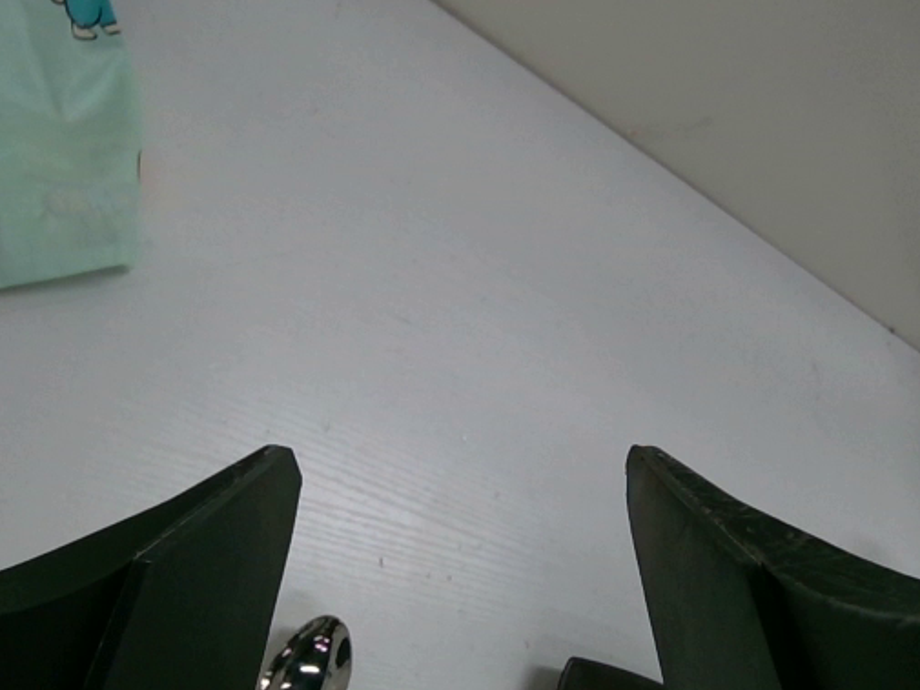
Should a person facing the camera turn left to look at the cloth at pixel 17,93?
no
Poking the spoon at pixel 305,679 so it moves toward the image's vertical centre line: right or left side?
left
